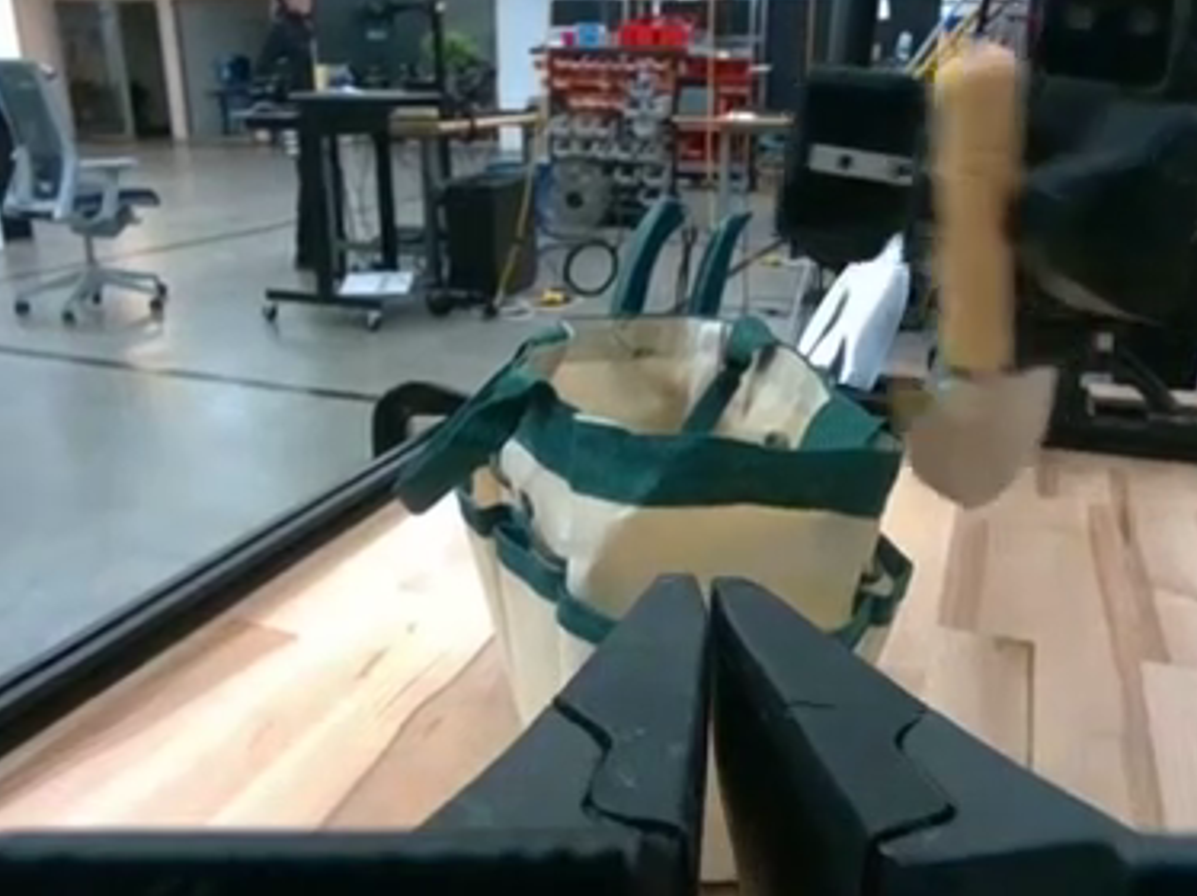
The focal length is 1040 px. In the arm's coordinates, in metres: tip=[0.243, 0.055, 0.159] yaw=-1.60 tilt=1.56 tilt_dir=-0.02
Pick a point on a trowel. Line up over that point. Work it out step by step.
Trowel: at (977, 254)
Where the gripper would land: below the image
Gap right in the image ~ 0.081 m
Gap up in the image ~ 0.167 m
Image right, in the arm's axes = (cos(yaw), sin(yaw)) = (cos(-1.60), sin(-1.60)) = (-0.029, -1.000)
Image up, in the arm's axes = (-sin(yaw), cos(yaw)) = (1.000, -0.029)
Move = gap right * image right + gap up * image up = 0.081 * (-0.029, -1.000) + 0.167 * (1.000, -0.029) = (0.165, -0.086) m
Target = tip + move = (0.243, 0.055) + (0.165, -0.086) = (0.408, -0.031) m
Distance to move = sqrt(0.165**2 + (-0.086)**2) = 0.186 m
Lined up already (within 0.02 m)? 0.186 >= 0.02, so no
